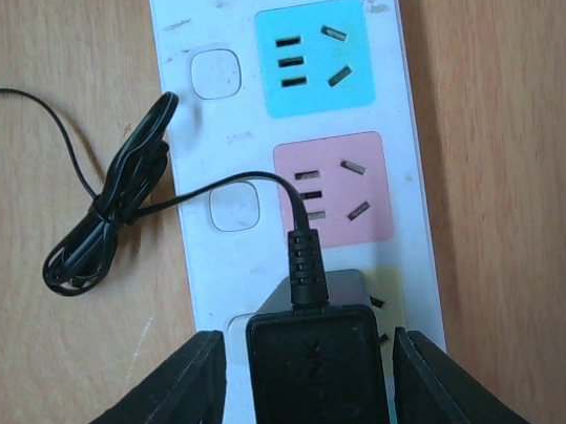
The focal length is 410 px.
Query: Trimming the image from the top edge downward, which of the black adapter or the socket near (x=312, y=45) stays visible longer?
Result: the black adapter
Query: If depth keying removed only the more distant of the socket and the black adapter, would the black adapter disappear from the picture?
Result: no
Query: Which is safer from a crop that removes the top part of the photo, the black adapter or the socket?
Result: the black adapter
Query: If a torch held at the camera lights two identical objects, which ends up lit more weakly, the socket or the black adapter?
Result: the socket
